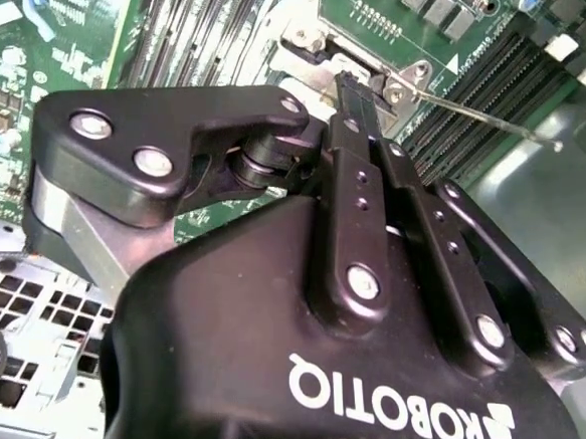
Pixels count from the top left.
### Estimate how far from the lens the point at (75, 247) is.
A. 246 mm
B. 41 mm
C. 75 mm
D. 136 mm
C.

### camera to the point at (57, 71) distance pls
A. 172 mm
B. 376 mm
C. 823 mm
A.

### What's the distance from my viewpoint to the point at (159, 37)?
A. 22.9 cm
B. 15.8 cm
B.

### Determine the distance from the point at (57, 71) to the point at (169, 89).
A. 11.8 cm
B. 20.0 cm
A.

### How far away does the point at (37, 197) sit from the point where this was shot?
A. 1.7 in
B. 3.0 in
B.

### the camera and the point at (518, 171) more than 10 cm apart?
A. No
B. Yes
B.

